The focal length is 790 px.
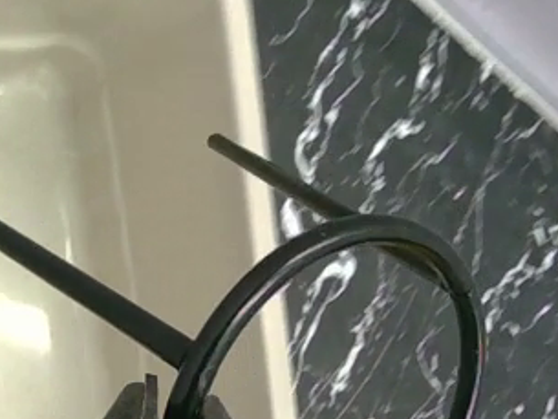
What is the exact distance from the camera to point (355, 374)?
49.7 centimetres

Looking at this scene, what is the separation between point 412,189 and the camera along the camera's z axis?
52.9cm

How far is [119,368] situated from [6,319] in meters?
0.07

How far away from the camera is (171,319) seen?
34.8cm

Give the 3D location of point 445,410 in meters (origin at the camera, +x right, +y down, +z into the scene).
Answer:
(0.111, 0.136, 0.537)

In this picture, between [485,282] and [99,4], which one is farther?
[485,282]

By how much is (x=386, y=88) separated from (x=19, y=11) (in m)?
0.27

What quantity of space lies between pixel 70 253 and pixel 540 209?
35.4 centimetres

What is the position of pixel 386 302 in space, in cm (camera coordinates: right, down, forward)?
(6.8, 6.0, 51.3)

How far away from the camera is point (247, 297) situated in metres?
0.13

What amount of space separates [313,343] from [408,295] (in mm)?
79

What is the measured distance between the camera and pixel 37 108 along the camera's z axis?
0.39 meters

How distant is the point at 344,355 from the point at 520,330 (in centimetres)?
15.6

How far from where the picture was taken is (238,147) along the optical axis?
26.5 cm

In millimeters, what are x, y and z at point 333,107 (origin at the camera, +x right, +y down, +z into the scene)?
(32, -61, 497)

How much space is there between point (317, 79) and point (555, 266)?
0.789 feet

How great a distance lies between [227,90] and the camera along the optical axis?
0.957ft

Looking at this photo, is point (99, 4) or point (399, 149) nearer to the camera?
point (99, 4)

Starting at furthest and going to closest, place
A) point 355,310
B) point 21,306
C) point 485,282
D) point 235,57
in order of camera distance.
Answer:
1. point 485,282
2. point 355,310
3. point 21,306
4. point 235,57

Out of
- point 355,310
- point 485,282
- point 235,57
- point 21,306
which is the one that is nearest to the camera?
point 235,57

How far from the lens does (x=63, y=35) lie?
353mm

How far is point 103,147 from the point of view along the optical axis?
0.39m

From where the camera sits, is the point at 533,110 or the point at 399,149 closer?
the point at 399,149
